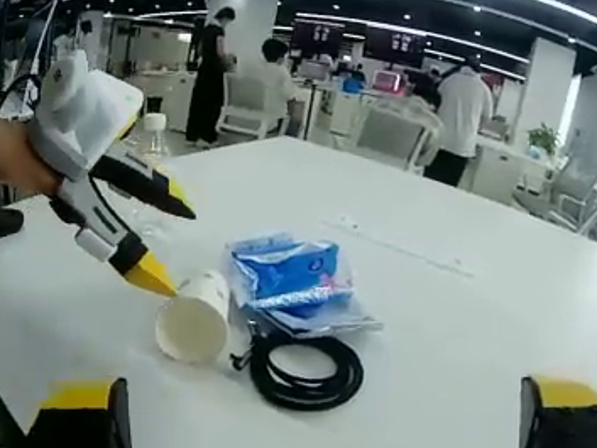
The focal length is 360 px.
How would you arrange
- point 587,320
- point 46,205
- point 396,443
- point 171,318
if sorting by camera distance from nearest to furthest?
point 396,443 < point 171,318 < point 587,320 < point 46,205

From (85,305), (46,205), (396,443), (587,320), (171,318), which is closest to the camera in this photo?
(396,443)

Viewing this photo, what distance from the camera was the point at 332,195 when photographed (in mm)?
596

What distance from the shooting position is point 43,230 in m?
0.401

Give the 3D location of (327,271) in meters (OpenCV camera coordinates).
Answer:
(0.028, 0.047, 0.351)

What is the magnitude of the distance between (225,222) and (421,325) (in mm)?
285

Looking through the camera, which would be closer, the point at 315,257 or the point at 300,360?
the point at 300,360

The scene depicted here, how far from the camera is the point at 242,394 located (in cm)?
25.5

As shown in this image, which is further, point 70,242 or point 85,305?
point 70,242

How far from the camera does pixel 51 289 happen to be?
0.315 metres

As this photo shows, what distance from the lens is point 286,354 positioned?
0.977 ft

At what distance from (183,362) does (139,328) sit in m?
0.059

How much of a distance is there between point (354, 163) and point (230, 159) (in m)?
0.262

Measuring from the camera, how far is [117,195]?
0.512 meters

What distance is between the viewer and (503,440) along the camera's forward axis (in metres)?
0.221

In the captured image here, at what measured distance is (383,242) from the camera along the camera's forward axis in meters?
0.480

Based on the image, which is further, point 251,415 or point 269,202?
point 269,202

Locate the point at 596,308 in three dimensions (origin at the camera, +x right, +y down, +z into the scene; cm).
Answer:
(44.2, 12.6, 38.4)

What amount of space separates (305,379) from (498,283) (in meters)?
0.308

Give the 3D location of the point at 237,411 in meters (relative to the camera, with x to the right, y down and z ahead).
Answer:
(-0.048, 0.142, 0.241)

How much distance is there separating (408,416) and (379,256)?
0.233m

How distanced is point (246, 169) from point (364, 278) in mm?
337

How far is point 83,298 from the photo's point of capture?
0.315 metres
